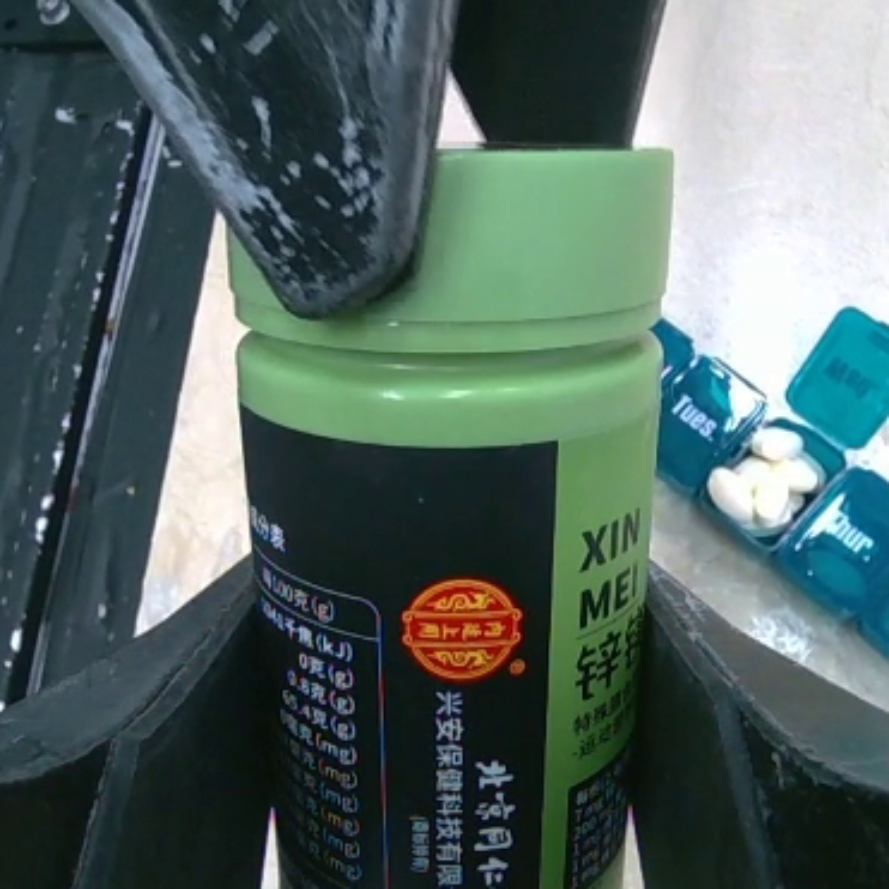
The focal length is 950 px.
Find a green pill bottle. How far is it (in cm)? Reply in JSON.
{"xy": [451, 439], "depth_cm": 9.0}
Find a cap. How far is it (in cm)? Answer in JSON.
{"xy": [542, 255], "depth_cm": 8.6}
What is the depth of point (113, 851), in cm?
7.1
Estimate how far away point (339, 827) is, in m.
0.108
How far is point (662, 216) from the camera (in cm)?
9.6
